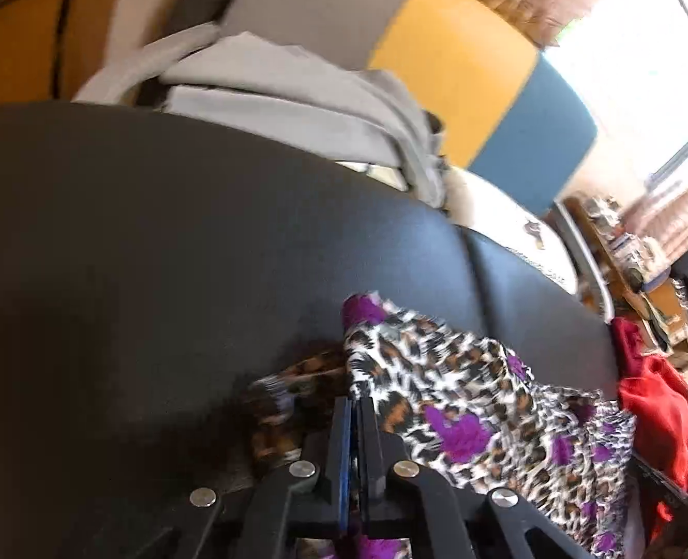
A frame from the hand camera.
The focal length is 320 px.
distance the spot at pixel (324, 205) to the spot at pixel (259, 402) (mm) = 179
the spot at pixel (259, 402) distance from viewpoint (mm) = 140
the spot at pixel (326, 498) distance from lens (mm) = 65
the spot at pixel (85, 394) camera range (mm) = 112
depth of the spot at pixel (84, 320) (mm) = 131
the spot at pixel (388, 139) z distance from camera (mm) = 558
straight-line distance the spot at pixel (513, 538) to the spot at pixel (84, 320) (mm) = 201
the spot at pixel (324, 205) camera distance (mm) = 269
